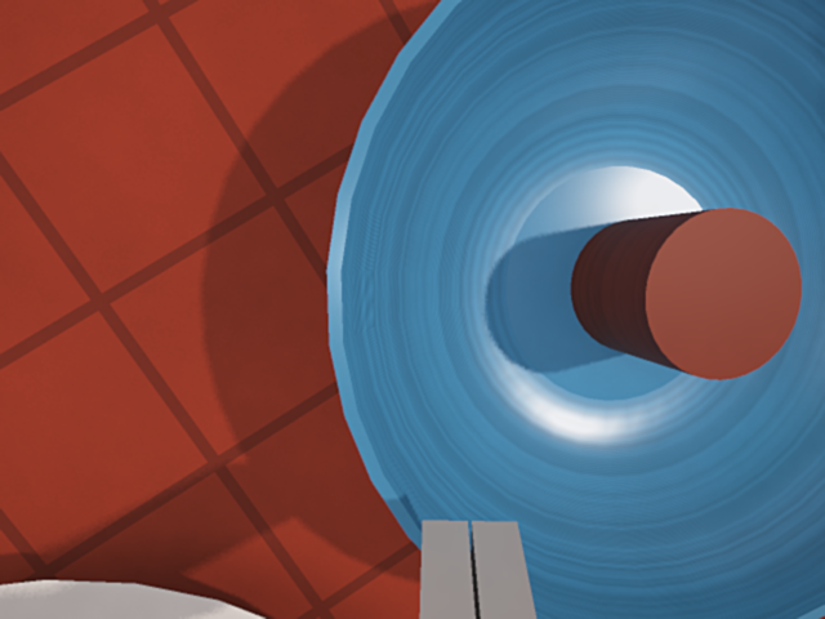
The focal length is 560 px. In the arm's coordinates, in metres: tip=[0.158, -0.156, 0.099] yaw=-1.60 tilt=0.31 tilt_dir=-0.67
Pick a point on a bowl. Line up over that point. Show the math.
Bowl: at (500, 330)
Going straight down, the gripper lands at: (436, 488)
Offset right in the image ≈ 0.026 m
Offset up in the image ≈ 0.038 m
Image right, in the arm's axes = (cos(yaw), sin(yaw)) = (cos(-1.60), sin(-1.60)) = (-0.029, -1.000)
Image up, in the arm's axes = (-sin(yaw), cos(yaw)) = (1.000, -0.029)
Move = offset right * image right + offset up * image up = 0.026 * (-0.029, -1.000) + 0.038 * (1.000, -0.029) = (0.037, -0.027) m
New position = tip + move = (0.158, -0.156) + (0.037, -0.027) = (0.195, -0.183) m
Distance to move = sqrt(0.037^2 + (-0.027)^2) = 0.046 m
Lined up to begin with (within 0.02 m)? 0.046 >= 0.02, so no
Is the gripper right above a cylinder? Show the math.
Cylinder: at (690, 290)
Going straight down, the gripper lands at: (436, 488)
Offset right in the image ≈ 0.061 m
Offset up in the image ≈ 0.053 m
Image right, in the arm's axes = (cos(yaw), sin(yaw)) = (cos(-1.60), sin(-1.60)) = (-0.029, -1.000)
Image up, in the arm's axes = (-sin(yaw), cos(yaw)) = (1.000, -0.029)
Move = offset right * image right + offset up * image up = 0.061 * (-0.029, -1.000) + 0.053 * (1.000, -0.029) = (0.051, -0.063) m
New position = tip + move = (0.158, -0.156) + (0.051, -0.063) = (0.209, -0.219) m
Distance to move = sqrt(0.051^2 + (-0.063)^2) = 0.081 m
Lined up (within 0.02 m)? 0.081 >= 0.02, so no
